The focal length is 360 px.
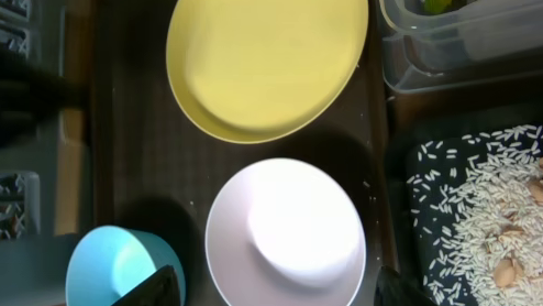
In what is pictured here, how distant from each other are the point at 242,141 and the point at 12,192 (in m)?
0.23

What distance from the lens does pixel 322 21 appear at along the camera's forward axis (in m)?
0.29

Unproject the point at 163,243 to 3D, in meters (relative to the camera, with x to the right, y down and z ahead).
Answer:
(-0.101, 0.085, 0.331)

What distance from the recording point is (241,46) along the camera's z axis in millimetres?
324

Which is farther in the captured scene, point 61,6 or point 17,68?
point 61,6

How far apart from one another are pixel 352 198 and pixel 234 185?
0.09 metres

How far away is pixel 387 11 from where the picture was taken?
17.5cm

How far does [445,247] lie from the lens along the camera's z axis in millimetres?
238

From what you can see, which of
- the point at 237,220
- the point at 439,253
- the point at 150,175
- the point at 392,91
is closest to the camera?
the point at 439,253

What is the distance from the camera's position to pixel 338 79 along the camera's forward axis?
0.916 feet

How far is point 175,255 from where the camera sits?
331 mm

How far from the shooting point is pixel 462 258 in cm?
23.3

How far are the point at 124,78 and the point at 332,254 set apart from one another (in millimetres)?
283

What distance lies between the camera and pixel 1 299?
0.31m

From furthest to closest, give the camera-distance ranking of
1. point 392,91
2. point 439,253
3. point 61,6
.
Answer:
point 61,6 → point 392,91 → point 439,253

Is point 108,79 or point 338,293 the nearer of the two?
point 338,293

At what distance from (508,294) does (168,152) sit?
11.68 inches

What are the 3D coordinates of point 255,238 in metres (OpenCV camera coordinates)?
(-0.013, 0.071, 0.296)

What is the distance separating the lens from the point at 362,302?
0.26 metres

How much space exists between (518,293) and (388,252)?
0.264 ft

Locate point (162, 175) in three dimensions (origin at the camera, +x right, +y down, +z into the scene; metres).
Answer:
(-0.108, 0.022, 0.352)

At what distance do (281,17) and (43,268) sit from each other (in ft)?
1.07

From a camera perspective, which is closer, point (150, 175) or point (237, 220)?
point (237, 220)
